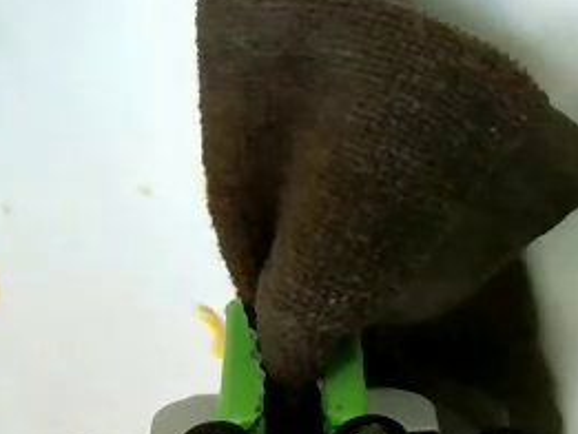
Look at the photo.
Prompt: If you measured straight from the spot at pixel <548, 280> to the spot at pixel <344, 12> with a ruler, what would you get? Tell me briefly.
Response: Approximately 0.126 m.

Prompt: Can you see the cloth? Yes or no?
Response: Yes.

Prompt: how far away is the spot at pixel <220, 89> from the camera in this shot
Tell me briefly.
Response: Estimated at 0.131 m.

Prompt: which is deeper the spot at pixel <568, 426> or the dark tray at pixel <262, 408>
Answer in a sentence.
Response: The camera can't see the dark tray from here.

